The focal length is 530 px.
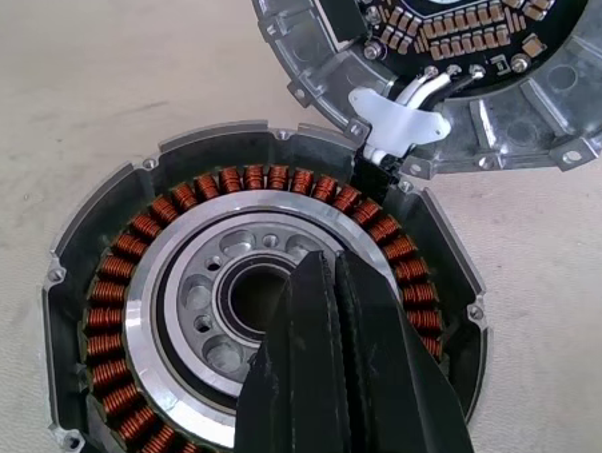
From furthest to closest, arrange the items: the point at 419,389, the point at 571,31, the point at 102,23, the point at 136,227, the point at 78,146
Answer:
the point at 102,23
the point at 78,146
the point at 136,227
the point at 571,31
the point at 419,389

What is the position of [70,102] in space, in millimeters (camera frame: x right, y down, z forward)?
(-76, -41, 167)

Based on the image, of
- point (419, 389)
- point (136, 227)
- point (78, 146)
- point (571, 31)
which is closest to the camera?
point (419, 389)

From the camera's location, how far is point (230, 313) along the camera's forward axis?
115 mm

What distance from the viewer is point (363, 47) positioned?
119 mm

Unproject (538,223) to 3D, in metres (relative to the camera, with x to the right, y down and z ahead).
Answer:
(0.069, -0.001, 0.158)

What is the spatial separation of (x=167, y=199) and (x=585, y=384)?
4.38 inches

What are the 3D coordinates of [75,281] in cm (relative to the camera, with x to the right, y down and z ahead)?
(-4.9, 1.2, 11.3)

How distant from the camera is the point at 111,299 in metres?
0.112

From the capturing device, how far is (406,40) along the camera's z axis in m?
0.113

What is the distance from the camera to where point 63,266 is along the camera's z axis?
0.111 metres

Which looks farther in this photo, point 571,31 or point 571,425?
point 571,425

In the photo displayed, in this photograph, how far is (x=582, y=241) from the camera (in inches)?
6.13

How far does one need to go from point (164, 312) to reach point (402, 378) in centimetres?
5.9

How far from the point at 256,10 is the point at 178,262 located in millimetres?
62

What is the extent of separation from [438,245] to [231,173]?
5.2cm

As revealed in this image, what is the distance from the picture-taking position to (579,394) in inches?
5.24

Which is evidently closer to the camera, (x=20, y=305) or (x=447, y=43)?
(x=447, y=43)

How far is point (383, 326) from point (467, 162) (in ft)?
0.188

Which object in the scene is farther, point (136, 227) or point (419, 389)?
point (136, 227)

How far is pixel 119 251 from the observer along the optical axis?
0.388 ft

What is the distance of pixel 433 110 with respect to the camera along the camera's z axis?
0.117m

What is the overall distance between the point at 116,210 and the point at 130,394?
4.3cm
